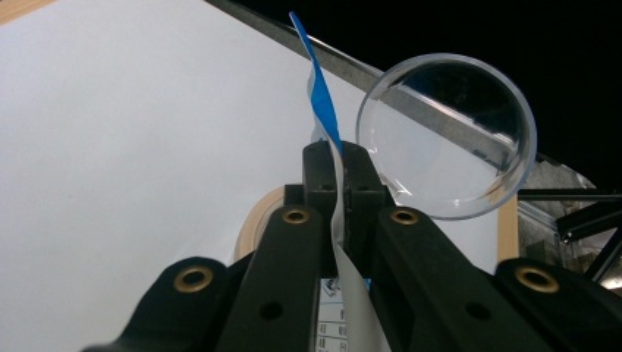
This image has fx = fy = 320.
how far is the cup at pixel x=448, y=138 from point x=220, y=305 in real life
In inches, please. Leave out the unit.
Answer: 5.6
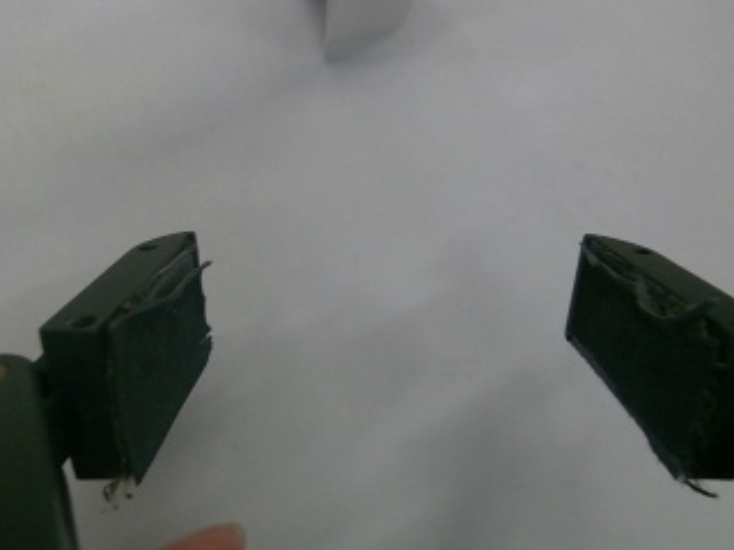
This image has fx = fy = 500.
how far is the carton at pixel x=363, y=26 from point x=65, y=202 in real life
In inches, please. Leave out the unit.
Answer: 4.5
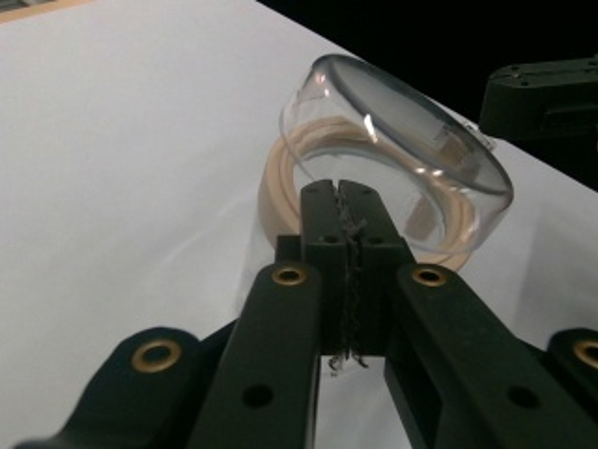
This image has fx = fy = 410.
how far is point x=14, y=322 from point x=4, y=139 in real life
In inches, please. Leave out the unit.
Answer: 4.9
